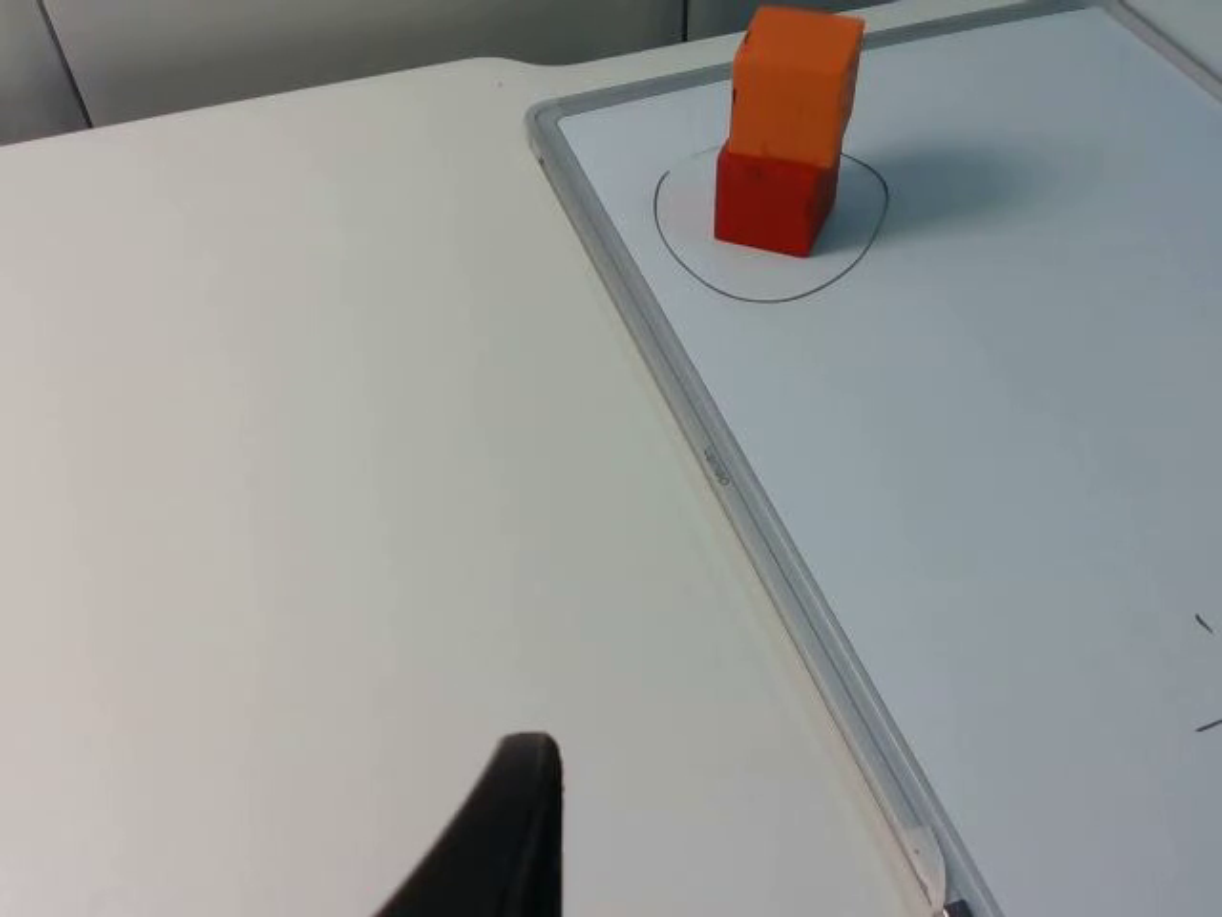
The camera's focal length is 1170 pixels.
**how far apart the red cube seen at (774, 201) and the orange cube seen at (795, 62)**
About 7.0cm apart.

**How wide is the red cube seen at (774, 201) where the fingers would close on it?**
It's about 5.8cm across.

